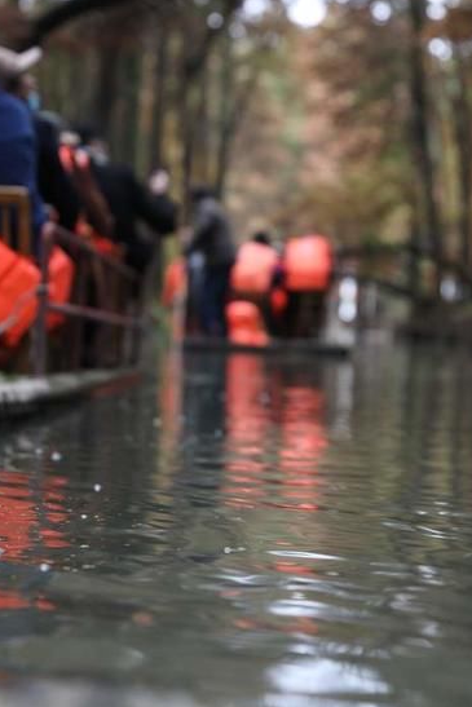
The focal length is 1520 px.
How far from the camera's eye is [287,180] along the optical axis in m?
71.3

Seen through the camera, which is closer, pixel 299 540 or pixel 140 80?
pixel 299 540

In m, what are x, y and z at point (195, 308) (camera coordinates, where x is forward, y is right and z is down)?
(22.51, -0.59, -0.67)

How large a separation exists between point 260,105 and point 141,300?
134 feet

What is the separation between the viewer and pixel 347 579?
377cm

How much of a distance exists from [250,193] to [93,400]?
59.5m

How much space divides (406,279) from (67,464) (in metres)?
39.3

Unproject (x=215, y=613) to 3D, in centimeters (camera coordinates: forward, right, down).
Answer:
(328, -4, 56)

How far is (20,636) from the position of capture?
9.71 feet

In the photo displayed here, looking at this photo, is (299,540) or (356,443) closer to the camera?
(299,540)

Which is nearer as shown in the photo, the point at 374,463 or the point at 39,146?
the point at 374,463

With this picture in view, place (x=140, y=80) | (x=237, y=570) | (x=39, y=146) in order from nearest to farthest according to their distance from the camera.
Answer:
(x=237, y=570) → (x=39, y=146) → (x=140, y=80)

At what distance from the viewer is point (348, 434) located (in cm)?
845

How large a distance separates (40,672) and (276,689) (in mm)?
417

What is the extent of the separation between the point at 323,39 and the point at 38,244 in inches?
1207

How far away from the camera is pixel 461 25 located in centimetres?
2687

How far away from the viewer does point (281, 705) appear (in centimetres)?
252

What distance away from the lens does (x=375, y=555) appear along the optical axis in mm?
4187

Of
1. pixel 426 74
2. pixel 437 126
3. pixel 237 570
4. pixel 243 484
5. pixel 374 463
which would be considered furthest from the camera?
pixel 437 126

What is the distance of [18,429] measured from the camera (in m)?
7.54

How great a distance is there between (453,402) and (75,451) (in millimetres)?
6162

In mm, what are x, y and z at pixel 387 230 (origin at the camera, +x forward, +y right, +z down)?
(57379, 5681, -4610)

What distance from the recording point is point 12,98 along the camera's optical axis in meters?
8.83
